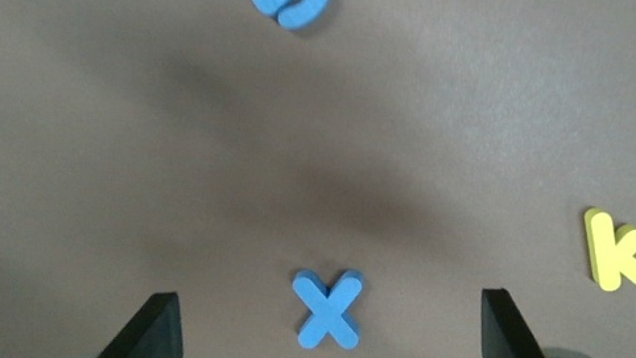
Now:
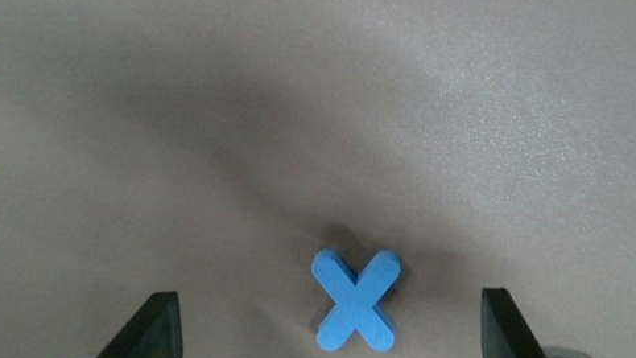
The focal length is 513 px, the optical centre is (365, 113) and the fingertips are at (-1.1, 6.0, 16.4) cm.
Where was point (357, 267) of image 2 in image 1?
[328, 283]
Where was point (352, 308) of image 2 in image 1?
[325, 316]
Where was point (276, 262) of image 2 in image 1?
[265, 280]
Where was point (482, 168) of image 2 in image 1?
[428, 204]
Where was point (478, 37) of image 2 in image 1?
[420, 102]
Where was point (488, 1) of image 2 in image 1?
[428, 74]
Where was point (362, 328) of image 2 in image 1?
[333, 331]
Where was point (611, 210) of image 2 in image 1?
[533, 237]
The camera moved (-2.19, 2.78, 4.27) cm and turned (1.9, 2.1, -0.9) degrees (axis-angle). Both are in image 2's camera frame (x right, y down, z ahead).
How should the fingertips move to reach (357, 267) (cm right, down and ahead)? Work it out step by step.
In image 1: (328, 283)
Lens distortion: small
Corrected for the turn = (328, 283) rotated by (-1.9, -2.1, 0.9) degrees = (306, 302)
Disparity in x = 306 - 357 = -51 px
Pixels from centre = 306 - 365 = -59 px
Depth = (focal length * move right - pixels from centre * move ahead) / disparity = (513 * (-2.19) - (-59) * 4.27) / (-51) = (-1123.47 - (-251.93)) / (-51) = -871.54 / (-51) = 17.1 cm
Right of the camera = (x - centre x) * depth / focal length = (357 - 365) * 17.1 / 513 = -0.3 cm
Down from the camera = (y - centre y) * depth / focal length = (267 - 113) * 17.1 / 513 = 5.1 cm
Offset = (right, down, depth) - fingertips = (-0.3, 5.1, 17.1) - (-1.1, 6.0, 16.4) = (0.8, -0.9, 0.7) cm
Is that point where the fingertips would close? maybe
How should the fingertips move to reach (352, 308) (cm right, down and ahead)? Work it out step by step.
In image 1: (325, 316)
Lens distortion: small
Corrected for the turn = (325, 316) rotated by (-1.9, -2.1, 0.9) degrees = (302, 336)
Disparity in x = 302 - 352 = -50 px
Pixels from centre = 302 - 365 = -63 px
Depth = (focal length * move right - pixels from centre * move ahead) / disparity = (513 * (-2.19) - (-63) * 4.27) / (-50) = (-1123.47 - (-269.01)) / (-50) = -854.46 / (-50) = 17.1 cm
Right of the camera = (x - centre x) * depth / focal length = (352 - 365) * 17.1 / 513 = -0.4 cm
Down from the camera = (y - centre y) * depth / focal length = (308 - 113) * 17.1 / 513 = 6.5 cm
Offset = (right, down, depth) - fingertips = (-0.4, 6.5, 17.1) - (-1.1, 6.0, 16.4) = (0.7, 0.5, 0.7) cm
Is that point where the fingertips would close? maybe
